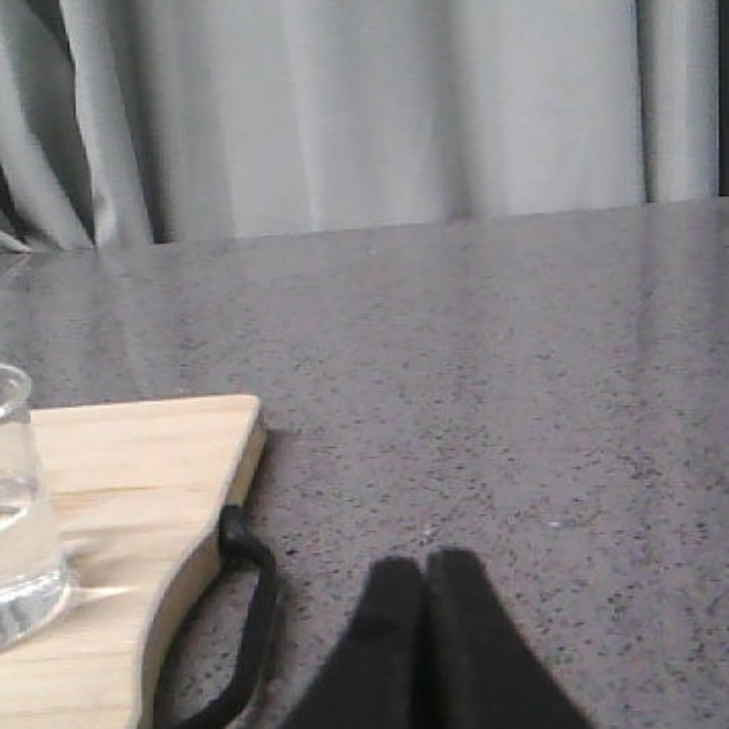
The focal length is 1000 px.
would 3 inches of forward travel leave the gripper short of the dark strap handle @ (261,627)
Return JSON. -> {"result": true}
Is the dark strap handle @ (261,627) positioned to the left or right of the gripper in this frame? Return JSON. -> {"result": "left"}
